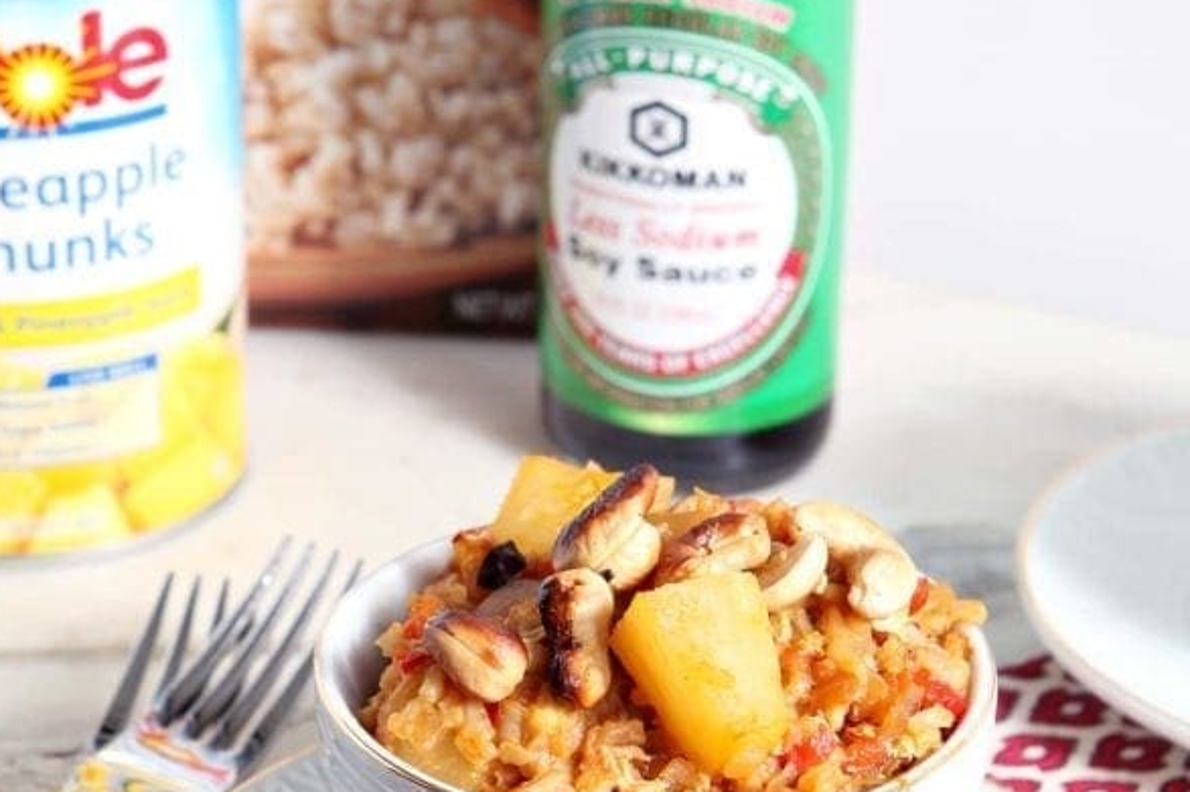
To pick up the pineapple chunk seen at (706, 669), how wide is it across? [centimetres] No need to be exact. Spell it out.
two centimetres
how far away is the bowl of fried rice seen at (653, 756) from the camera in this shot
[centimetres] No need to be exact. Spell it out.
seventy-one centimetres
